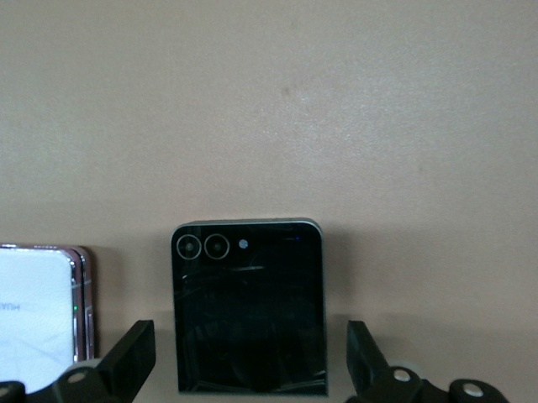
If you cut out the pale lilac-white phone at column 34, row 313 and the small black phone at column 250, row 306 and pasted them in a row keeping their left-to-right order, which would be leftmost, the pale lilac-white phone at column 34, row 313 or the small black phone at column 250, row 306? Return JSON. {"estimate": "the pale lilac-white phone"}
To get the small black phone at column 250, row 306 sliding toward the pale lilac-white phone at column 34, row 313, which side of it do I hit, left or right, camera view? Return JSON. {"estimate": "right"}
